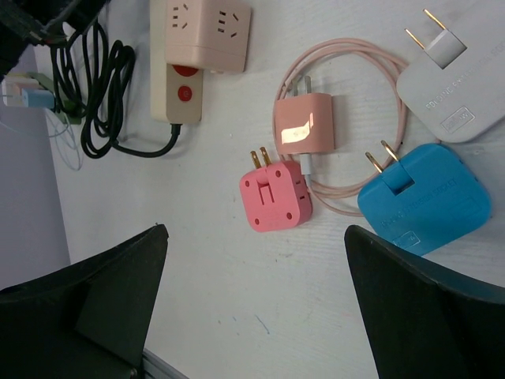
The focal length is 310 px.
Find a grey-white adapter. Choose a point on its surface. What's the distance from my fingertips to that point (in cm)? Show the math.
Where the fingertips would meet: at (255, 231), depth ≈ 14.9 cm
Grey-white adapter: at (454, 79), depth ≈ 16.6 cm
Ahead = object depth − fingertip depth = 16.6 − 14.9 = 1.7 cm
Right of the fingertips ≈ 10.7 cm
Down from the fingertips ≈ -8.0 cm
Total distance = √(ahead² + right² + down²) = √(1.7² + 10.7² + (-8.0)²) = 13.5 cm
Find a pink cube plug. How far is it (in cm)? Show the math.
Position in the image: (274, 195)
Edges: (262, 148), (284, 229)
Size in the image = √((284 − 262)² + (229 − 148)²) = 84 px
Real size ≈ 7.3 cm
Distance = focal length × real size / size in the image = 310 × 7.3 / 84 = 26.9 cm
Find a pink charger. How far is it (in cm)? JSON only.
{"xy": [304, 122], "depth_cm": 22.4}
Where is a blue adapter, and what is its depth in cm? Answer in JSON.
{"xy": [426, 197], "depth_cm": 18.3}
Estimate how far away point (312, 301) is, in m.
0.276
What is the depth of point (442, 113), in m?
0.171
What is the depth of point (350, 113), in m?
0.227
